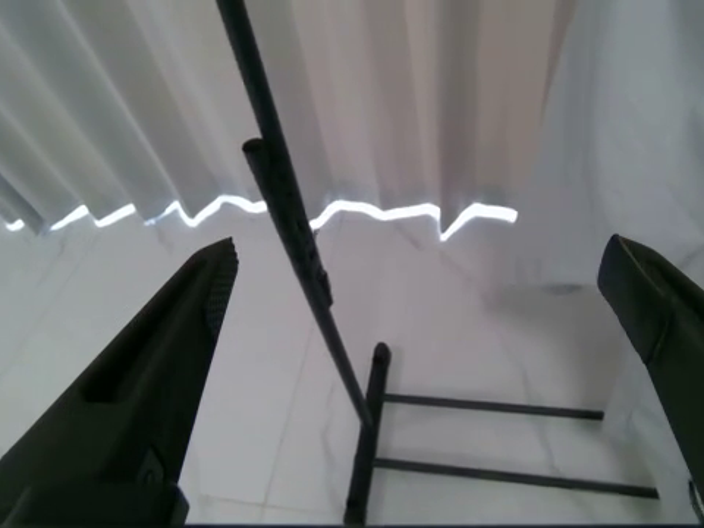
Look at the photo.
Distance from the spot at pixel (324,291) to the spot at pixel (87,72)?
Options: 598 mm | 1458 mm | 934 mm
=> 934 mm
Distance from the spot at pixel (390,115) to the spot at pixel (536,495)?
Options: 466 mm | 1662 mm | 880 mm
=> 880 mm
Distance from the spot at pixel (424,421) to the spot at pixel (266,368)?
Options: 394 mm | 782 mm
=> 394 mm
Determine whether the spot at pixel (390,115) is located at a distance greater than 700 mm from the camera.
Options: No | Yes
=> Yes
